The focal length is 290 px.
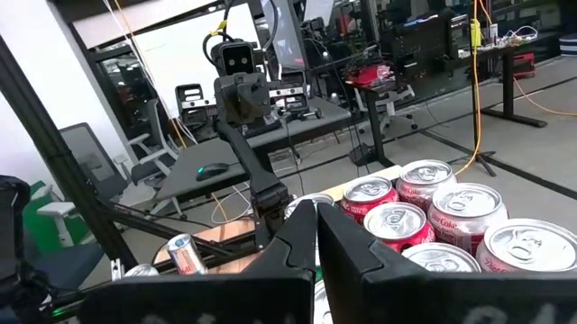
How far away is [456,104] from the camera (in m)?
3.422

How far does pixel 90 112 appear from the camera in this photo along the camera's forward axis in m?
2.912

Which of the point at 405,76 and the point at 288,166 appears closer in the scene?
the point at 405,76

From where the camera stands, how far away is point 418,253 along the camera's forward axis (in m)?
0.216

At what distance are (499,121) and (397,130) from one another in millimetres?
945

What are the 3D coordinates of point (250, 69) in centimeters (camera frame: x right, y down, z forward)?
(-6.6, -13.9, 44.0)

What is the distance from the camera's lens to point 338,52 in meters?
3.414

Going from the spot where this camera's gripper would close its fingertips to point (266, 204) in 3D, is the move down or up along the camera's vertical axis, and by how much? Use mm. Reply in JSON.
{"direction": "down", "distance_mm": 80}

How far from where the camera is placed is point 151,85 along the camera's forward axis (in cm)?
303.1

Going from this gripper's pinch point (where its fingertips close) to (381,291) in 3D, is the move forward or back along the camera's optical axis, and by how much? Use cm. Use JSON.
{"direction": "back", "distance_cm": 5.9}

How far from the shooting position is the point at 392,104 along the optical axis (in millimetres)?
3315

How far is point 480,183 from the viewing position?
2.067 metres

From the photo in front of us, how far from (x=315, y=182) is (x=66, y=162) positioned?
7.372 ft

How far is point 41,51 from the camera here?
268.5 centimetres

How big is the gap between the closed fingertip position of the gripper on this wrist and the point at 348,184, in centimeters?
24.1

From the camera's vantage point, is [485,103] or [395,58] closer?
[395,58]

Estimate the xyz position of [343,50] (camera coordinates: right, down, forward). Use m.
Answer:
(0.572, -1.298, 3.404)

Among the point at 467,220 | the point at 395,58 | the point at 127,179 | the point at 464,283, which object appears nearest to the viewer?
the point at 464,283

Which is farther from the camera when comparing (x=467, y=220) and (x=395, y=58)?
(x=395, y=58)

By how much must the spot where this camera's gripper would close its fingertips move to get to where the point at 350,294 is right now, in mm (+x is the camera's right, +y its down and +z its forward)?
(2, 12, -43)

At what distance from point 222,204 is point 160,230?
229.0 centimetres

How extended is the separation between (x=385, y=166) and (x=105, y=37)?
3.084m

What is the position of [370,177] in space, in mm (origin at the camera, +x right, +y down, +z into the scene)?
(90, 19, 342)

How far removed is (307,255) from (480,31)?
303.8 centimetres

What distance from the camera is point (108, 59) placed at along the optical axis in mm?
3049

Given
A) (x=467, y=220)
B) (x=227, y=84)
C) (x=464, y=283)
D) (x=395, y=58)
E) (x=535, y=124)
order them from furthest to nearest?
(x=535, y=124) → (x=395, y=58) → (x=227, y=84) → (x=467, y=220) → (x=464, y=283)

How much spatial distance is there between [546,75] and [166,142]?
175.98 inches
